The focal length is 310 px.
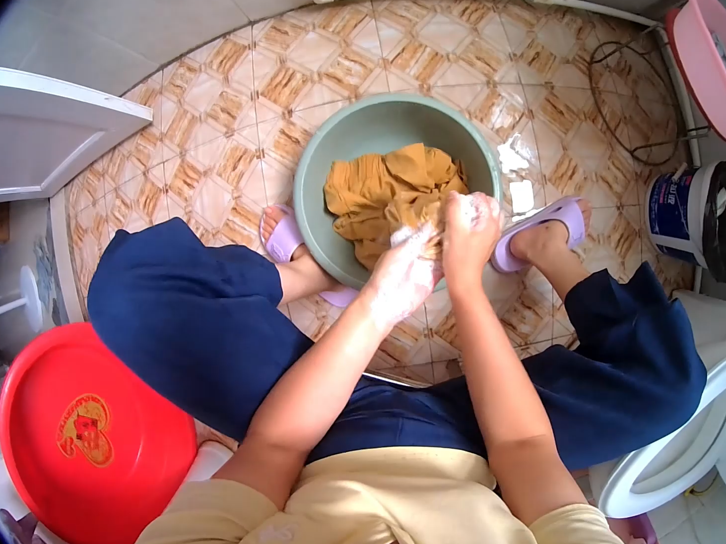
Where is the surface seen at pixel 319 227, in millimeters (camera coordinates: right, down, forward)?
(-80, -80, 544)

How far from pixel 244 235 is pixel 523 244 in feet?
1.98

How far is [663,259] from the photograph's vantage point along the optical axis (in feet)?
1.76

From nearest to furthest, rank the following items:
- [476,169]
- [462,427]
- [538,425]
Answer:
[538,425]
[462,427]
[476,169]

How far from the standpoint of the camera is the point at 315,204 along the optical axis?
21.39 inches

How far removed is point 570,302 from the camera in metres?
0.40

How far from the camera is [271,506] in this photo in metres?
0.18

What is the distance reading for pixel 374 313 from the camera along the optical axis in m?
0.34

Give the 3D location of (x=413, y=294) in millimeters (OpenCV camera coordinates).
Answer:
(60, 27, 360)

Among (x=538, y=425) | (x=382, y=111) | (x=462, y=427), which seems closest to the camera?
(x=538, y=425)

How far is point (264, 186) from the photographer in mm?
635

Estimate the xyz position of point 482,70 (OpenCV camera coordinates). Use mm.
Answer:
(252, -447, 525)

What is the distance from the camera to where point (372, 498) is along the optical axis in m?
0.20

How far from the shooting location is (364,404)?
375 millimetres

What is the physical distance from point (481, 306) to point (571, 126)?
53.9cm

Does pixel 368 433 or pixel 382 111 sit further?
pixel 382 111

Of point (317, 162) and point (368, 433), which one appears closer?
point (368, 433)

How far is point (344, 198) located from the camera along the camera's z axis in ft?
1.77

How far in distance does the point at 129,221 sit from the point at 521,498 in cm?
105.0

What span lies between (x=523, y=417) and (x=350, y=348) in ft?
0.71

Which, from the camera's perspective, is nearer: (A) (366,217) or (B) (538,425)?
(B) (538,425)

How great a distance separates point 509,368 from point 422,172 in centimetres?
35.4

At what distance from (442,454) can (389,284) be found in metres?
0.21
